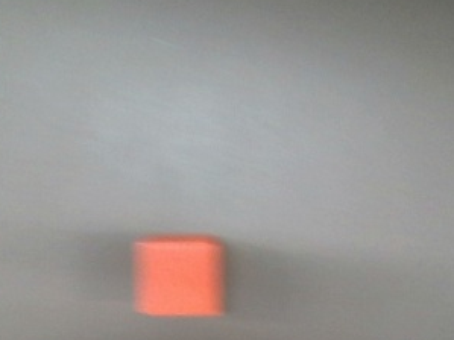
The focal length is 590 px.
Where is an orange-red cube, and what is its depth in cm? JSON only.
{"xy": [176, 267], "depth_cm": 39.0}
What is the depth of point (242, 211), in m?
0.431
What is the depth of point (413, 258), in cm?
43.1
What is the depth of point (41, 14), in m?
0.419
